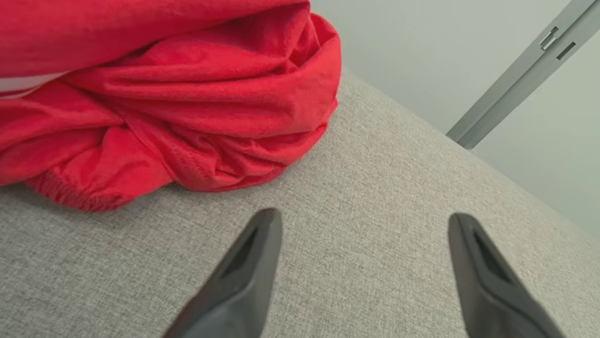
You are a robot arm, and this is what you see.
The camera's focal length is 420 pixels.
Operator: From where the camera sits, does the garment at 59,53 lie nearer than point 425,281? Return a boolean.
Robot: True
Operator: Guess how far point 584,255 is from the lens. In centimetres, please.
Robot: About 40.4 cm.
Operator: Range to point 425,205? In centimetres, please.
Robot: About 31.8 cm.
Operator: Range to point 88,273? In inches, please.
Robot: About 6.9 in.
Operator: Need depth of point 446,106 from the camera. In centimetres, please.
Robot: About 71.5 cm.
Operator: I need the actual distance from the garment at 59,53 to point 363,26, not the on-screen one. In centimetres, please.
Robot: About 54.9 cm.
